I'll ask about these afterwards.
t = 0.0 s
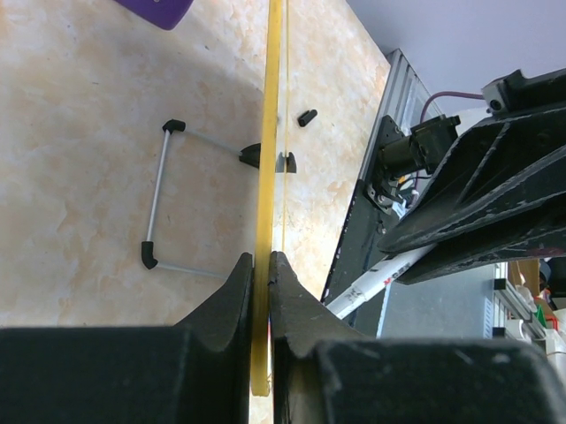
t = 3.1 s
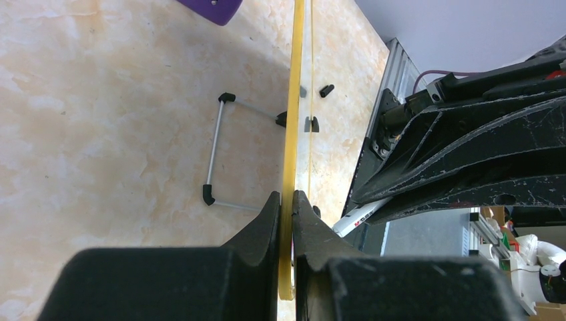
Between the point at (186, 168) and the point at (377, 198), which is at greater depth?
The point at (186, 168).
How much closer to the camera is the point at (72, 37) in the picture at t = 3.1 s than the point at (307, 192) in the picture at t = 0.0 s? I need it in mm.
233 mm.
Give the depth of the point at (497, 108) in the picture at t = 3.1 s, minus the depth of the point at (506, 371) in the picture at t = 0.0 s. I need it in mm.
115 mm.
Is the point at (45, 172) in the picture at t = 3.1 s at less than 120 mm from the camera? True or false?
False.
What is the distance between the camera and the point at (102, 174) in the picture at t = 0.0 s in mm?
About 335 mm.
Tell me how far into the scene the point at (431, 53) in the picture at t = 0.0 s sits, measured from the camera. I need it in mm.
About 837 mm.
